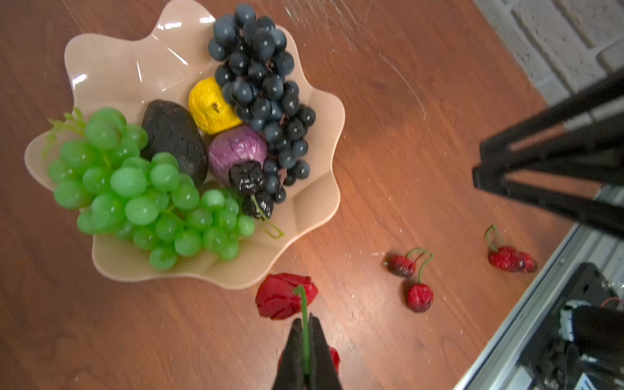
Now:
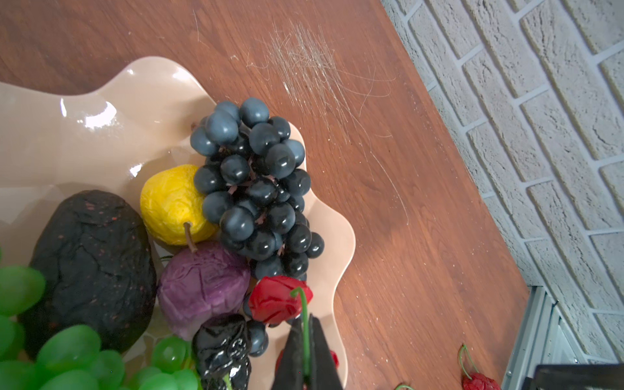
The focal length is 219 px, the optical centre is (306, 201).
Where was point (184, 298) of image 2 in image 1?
[221, 151]
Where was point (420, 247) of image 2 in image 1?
[439, 139]
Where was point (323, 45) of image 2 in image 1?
out of view
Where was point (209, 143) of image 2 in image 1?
[220, 49]
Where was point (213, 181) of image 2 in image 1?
[226, 76]
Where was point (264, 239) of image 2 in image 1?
[262, 103]
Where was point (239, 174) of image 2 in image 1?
[241, 64]
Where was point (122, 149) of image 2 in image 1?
[173, 75]
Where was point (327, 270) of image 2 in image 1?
[324, 140]
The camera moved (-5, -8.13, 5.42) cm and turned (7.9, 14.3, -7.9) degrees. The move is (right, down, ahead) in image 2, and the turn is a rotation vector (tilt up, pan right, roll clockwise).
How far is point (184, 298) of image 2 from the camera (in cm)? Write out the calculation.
In image 1: (221, 151)
Lens distortion: small, but non-square pixels can throw off triangulation
Estimated depth ~ 12.6 cm
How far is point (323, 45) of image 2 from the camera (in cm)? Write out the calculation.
In image 1: out of view, so can't triangulate
Estimated depth ~ 34.0 cm
